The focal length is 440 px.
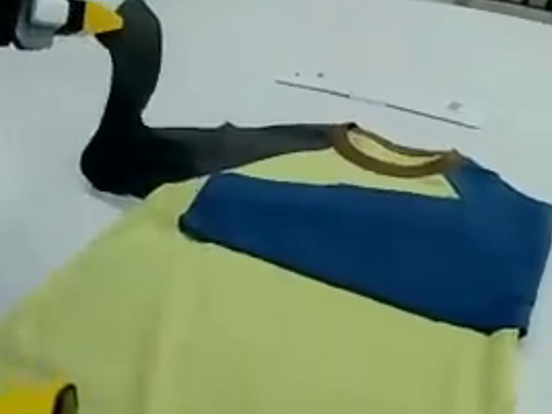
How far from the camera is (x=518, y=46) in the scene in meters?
0.684

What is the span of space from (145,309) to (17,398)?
0.720 feet

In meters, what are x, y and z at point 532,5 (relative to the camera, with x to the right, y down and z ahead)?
(2.612, -2.095, 3.546)

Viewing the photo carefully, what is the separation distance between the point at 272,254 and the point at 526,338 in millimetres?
199

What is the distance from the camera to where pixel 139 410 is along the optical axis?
24.3 centimetres

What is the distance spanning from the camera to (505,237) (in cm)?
31.3

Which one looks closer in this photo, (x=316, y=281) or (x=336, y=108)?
(x=316, y=281)

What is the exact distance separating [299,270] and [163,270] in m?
0.109

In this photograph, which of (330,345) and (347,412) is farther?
(330,345)

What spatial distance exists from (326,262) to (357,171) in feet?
0.399

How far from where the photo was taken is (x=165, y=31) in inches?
36.38

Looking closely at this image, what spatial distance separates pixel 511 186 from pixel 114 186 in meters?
0.402

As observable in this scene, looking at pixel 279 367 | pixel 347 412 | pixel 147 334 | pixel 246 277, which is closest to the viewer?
pixel 347 412

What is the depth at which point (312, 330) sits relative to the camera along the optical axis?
280 mm

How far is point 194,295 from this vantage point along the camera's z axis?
314 mm

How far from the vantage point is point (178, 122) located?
539mm

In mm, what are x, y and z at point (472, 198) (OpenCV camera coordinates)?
(174, -7, 357)

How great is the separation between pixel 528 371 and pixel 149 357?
251 millimetres

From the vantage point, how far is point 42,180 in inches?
18.52

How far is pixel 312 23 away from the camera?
0.835m

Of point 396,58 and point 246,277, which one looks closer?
point 246,277

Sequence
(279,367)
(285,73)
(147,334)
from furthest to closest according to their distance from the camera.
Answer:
(285,73), (147,334), (279,367)

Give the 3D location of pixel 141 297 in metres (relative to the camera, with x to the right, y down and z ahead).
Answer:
(-0.104, 0.070, 0.317)
